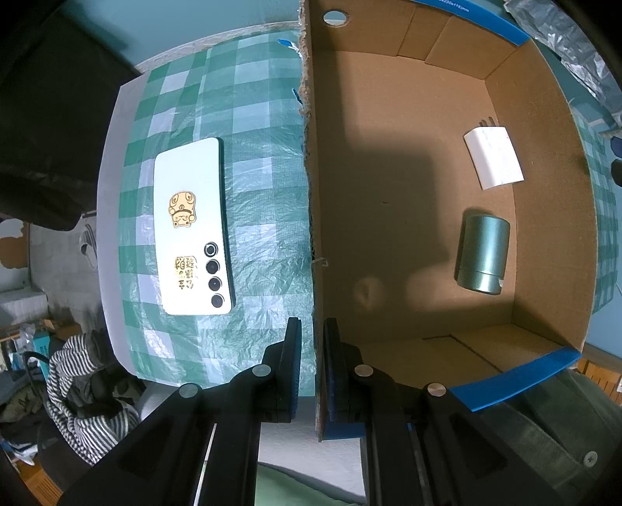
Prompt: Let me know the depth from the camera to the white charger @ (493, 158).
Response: ~15.4 cm

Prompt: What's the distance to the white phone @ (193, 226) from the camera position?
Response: ~19.1 cm

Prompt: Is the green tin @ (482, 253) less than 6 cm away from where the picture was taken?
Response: No

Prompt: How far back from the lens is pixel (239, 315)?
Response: ~19.9 cm

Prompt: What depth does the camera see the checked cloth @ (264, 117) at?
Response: ~18.6 cm

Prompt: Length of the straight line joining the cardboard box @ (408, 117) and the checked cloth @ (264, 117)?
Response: ~13.4 cm

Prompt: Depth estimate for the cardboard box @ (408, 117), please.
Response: ~18.1 cm

